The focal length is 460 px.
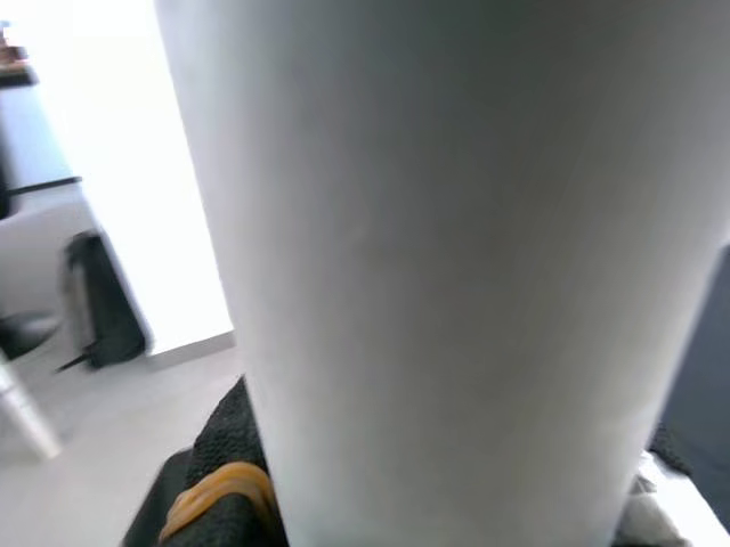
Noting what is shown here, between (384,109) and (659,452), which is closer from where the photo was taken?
(384,109)

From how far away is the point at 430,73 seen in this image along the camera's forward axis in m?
0.042

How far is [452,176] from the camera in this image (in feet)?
0.146

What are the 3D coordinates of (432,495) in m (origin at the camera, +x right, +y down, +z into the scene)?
(0.009, 0.030, 0.061)

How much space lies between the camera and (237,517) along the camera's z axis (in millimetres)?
65

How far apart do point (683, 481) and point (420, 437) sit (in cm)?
4.3

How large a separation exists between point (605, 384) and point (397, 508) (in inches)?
1.24

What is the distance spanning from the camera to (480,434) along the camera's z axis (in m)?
0.056

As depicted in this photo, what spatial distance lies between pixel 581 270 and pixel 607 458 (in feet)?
0.099

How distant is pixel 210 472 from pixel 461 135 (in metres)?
0.058

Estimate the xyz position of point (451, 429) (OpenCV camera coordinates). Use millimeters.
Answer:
(10, 19, 56)

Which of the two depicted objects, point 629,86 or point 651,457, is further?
point 651,457

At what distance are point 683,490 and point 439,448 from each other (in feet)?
0.130

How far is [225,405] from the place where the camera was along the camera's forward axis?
7.5 centimetres

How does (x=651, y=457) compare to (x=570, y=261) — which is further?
(x=651, y=457)

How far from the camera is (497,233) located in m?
0.046

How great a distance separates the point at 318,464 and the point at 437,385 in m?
0.021

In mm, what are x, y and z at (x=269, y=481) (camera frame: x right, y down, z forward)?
(-15, 32, 69)

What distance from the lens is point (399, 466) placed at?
0.059 meters

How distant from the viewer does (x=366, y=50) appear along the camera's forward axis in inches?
1.63

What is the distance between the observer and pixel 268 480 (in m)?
0.069
